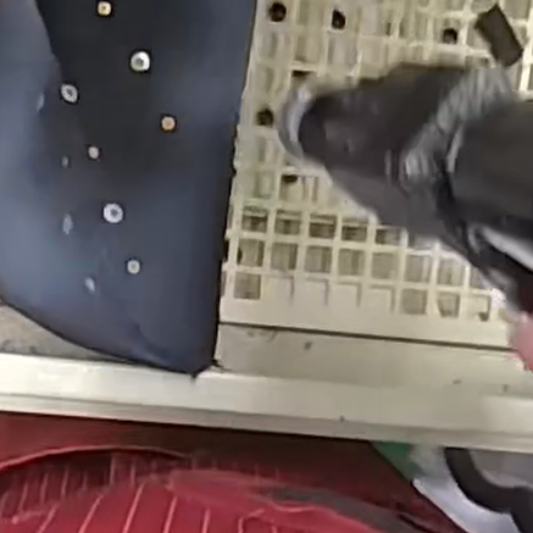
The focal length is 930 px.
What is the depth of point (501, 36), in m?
0.36
